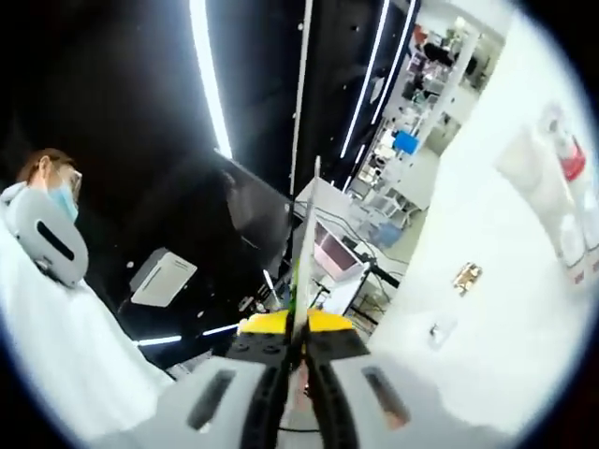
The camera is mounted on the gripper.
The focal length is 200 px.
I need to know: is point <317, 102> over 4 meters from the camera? No.
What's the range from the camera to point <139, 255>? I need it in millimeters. 1828 millimeters.
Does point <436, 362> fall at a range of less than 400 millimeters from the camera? Yes.
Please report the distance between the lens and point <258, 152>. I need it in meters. 2.891 meters.
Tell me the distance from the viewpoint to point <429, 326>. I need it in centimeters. 28.9 centimeters.
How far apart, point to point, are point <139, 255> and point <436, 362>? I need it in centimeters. 273.3 centimeters.
